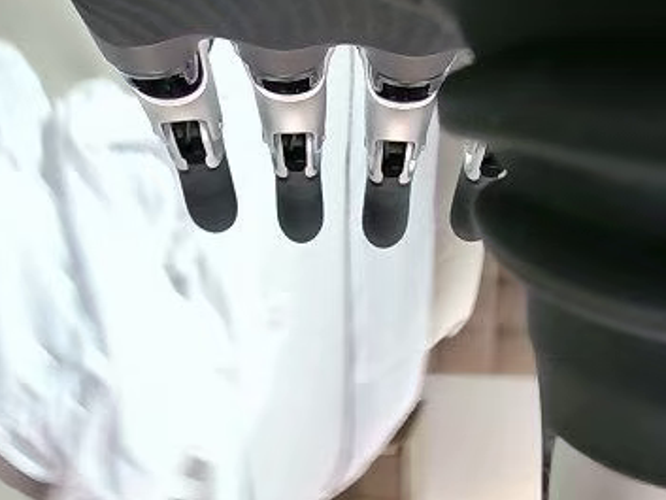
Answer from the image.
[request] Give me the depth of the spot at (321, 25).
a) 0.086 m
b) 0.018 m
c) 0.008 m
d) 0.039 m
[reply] a
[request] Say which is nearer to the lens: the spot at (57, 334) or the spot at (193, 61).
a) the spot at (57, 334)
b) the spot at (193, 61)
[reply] b
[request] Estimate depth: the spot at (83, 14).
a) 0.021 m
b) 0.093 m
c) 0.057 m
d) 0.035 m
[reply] b
